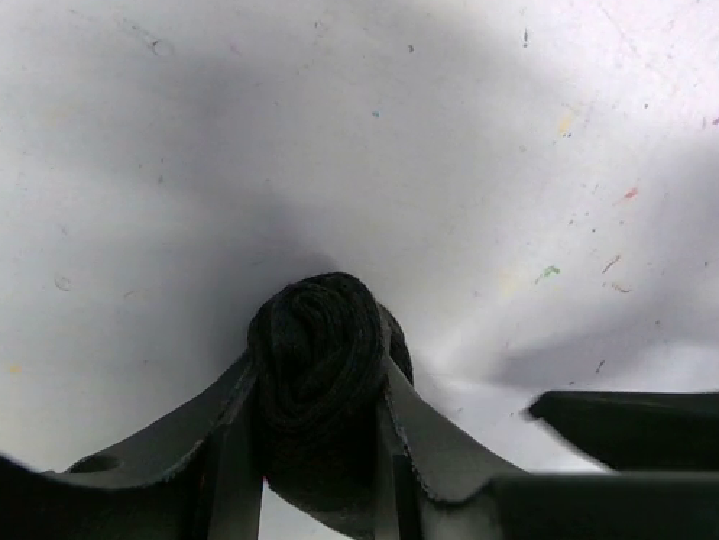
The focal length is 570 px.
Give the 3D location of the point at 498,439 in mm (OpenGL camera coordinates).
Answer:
(56, -69, -229)

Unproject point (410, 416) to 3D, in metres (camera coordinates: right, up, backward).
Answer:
(0.009, -0.025, -0.097)

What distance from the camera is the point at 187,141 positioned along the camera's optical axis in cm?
12.2

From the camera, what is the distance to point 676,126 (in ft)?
0.642

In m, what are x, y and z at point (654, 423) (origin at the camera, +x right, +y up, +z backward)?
(0.088, -0.046, -0.167)

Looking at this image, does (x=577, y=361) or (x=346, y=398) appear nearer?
(x=346, y=398)

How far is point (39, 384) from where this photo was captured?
0.129 m

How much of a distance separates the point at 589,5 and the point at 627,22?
0.017 m

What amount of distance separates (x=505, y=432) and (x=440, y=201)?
11.4cm

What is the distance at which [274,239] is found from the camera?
0.467 ft

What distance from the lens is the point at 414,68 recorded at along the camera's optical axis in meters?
0.140

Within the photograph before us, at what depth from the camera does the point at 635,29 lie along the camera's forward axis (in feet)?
0.553

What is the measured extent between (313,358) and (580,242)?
118 mm

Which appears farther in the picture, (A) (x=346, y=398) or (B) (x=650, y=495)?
(A) (x=346, y=398)

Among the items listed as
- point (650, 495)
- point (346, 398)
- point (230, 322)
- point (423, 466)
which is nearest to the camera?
point (650, 495)

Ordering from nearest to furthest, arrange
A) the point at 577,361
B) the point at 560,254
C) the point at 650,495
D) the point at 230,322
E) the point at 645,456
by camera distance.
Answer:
the point at 650,495 → the point at 230,322 → the point at 645,456 → the point at 560,254 → the point at 577,361

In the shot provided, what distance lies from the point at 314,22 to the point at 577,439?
148 mm

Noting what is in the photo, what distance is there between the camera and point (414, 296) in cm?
17.3

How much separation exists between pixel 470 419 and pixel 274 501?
0.260 feet

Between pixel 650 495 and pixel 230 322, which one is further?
pixel 230 322

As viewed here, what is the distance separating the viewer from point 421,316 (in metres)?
0.178

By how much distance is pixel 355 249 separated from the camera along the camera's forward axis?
0.155m
